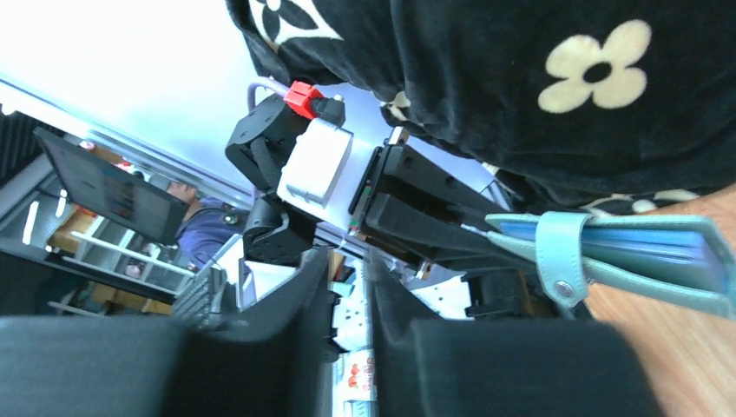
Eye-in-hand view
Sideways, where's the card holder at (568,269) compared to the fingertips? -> right: 0.102 m
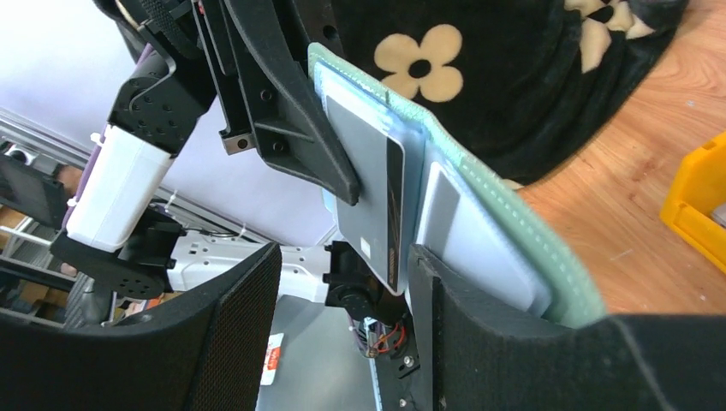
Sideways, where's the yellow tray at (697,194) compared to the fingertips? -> right: 0.280 m
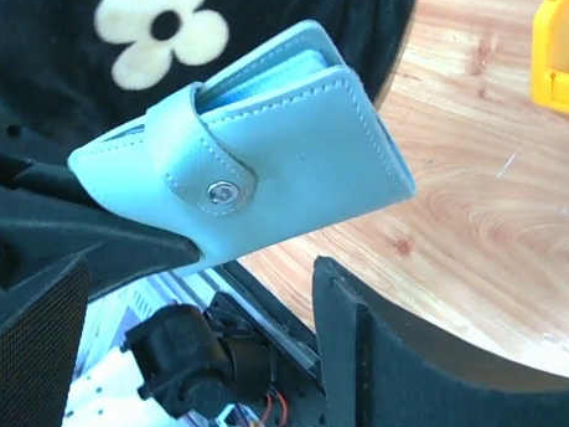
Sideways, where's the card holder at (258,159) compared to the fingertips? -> right: 0.017 m
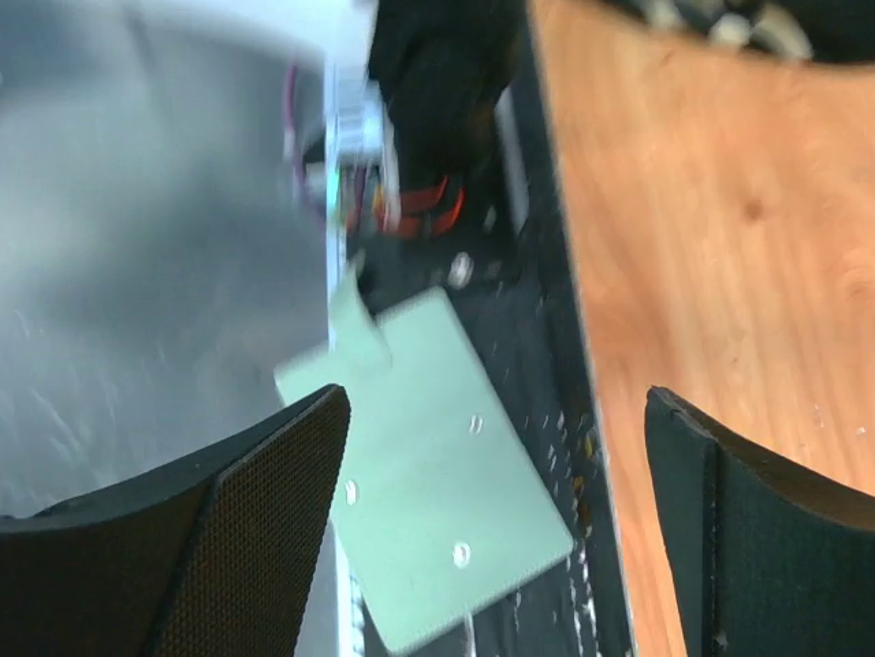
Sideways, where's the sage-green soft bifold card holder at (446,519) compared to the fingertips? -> left: 0.032 m
